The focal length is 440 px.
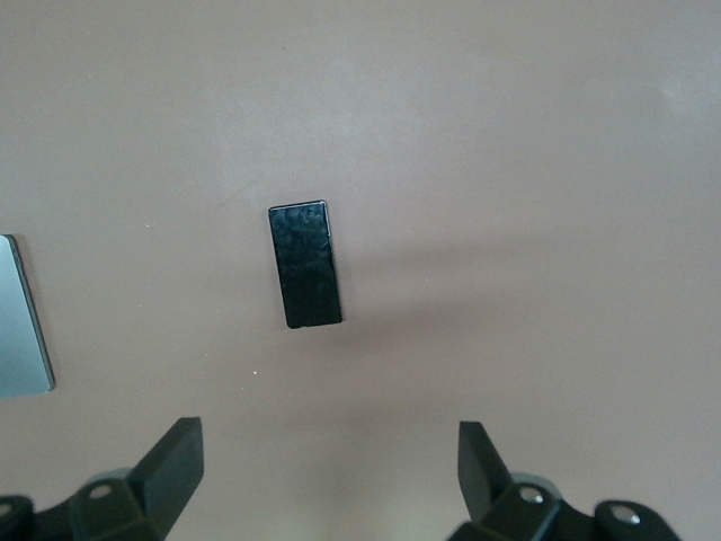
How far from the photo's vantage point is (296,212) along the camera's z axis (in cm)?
54.1

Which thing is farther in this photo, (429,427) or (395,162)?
(429,427)

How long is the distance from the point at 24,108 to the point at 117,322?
277mm

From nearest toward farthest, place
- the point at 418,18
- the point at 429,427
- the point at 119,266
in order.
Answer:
the point at 418,18
the point at 119,266
the point at 429,427

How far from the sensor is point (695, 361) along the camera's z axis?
59.2 cm

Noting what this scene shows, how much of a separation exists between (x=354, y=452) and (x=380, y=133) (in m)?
0.429

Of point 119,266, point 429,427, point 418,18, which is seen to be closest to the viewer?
point 418,18

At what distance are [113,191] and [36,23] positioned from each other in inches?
7.85

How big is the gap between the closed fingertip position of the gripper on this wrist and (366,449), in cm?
48.2

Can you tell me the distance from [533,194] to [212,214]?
15.81 inches

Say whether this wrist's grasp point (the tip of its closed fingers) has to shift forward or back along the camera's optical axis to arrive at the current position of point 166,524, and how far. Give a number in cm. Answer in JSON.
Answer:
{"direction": "back", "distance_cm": 4.3}

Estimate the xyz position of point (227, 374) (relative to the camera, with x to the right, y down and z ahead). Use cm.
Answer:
(-18.3, 13.7, 58.2)

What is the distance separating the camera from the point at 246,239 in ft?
1.798

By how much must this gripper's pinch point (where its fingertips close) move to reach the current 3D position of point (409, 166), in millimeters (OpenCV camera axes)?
(67, -190, 371)

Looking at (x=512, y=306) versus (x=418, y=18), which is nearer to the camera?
(x=418, y=18)

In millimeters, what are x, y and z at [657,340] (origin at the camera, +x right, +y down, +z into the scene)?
(398, 93, 585)

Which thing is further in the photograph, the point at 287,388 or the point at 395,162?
the point at 287,388

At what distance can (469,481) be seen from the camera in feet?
0.440

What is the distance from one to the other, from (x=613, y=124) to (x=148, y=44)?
563mm

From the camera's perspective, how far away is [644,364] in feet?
1.941

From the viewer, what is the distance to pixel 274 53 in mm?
506

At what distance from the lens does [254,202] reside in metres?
0.539

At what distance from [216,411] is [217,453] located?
64mm

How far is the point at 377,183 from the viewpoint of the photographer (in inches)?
21.20

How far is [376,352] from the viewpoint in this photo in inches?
22.86

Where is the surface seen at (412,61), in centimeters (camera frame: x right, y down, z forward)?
(5.8, -24.9, 51.1)

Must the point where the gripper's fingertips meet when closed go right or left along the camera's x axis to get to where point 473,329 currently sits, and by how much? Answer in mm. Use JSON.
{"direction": "right", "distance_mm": 157}
